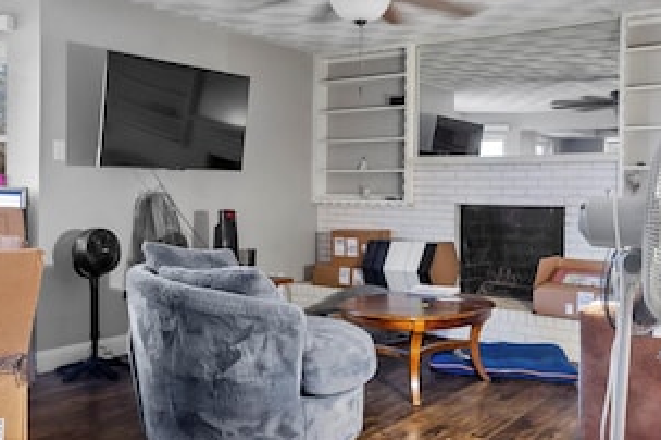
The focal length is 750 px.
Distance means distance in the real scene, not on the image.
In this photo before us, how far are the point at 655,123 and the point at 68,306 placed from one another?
13.0ft

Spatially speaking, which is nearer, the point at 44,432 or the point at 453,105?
the point at 44,432

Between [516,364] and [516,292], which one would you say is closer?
[516,364]

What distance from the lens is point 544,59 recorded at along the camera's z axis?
218 inches

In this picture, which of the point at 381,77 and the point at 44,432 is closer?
the point at 44,432

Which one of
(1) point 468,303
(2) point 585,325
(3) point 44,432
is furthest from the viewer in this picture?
(1) point 468,303

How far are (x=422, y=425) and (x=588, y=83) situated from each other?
10.3 ft

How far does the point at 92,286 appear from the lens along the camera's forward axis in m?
4.44

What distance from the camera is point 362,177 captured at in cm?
649

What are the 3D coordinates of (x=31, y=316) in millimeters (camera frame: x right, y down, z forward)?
(-363, 115, 924)

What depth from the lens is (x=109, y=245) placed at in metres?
4.43

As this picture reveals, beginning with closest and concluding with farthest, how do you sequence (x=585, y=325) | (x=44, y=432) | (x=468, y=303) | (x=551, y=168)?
(x=585, y=325)
(x=44, y=432)
(x=468, y=303)
(x=551, y=168)

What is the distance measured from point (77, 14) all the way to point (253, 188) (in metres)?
1.99

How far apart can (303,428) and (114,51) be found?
2.71m

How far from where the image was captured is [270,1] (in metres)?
4.62

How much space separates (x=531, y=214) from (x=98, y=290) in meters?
3.13

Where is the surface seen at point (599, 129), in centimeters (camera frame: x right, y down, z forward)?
(196, -67, 542)

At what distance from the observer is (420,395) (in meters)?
4.15

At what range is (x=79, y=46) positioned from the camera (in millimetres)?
4529

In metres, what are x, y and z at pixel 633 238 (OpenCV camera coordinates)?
(0.58, 0.03, 1.44)

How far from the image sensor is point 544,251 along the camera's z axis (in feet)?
18.3

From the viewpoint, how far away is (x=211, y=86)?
16.7 feet

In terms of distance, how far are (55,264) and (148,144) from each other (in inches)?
36.2
